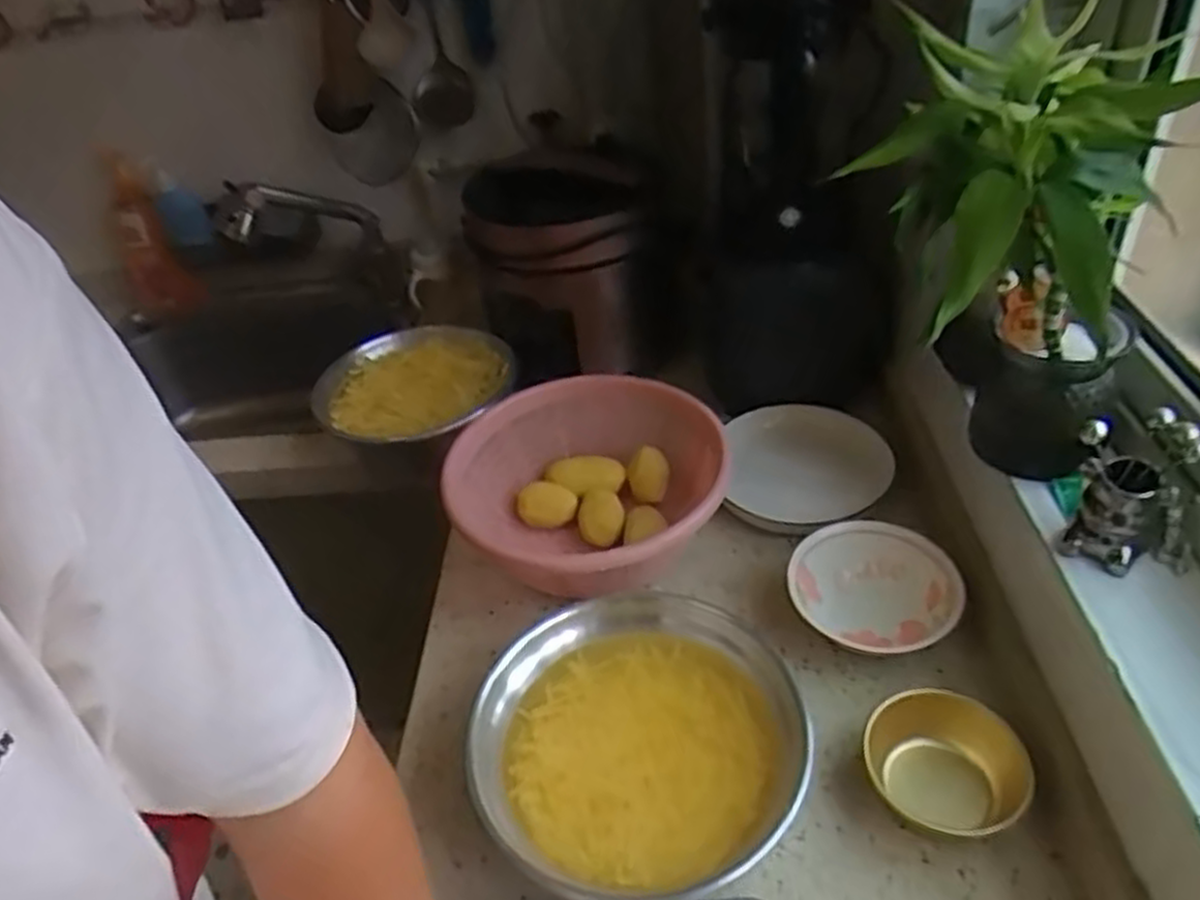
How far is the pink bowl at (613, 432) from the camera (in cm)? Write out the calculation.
Edges: (439, 481), (728, 481)
Physical size ≈ 30.6 cm
Size in the image = 728 - 439 = 289 px
Focal length ≈ 820 px
Depth = focal length × physical size / size in the image = 820 × 30.6 / 289 = 86.8 cm
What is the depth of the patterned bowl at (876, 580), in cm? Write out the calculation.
Edges: (786, 588), (965, 588)
Physical size ≈ 16.6 cm
Size in the image = 965 - 786 = 179 px
Depth = focal length × physical size / size in the image = 820 × 16.6 / 179 = 76.0 cm
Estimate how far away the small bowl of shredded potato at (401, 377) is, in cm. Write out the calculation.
Edges: (312, 405), (513, 361)
Physical size ≈ 25.9 cm
Size in the image = √((513 - 312)² + (405 - 361)²) = 206 px
Depth = focal length × physical size / size in the image = 820 × 25.9 / 206 = 103.1 cm
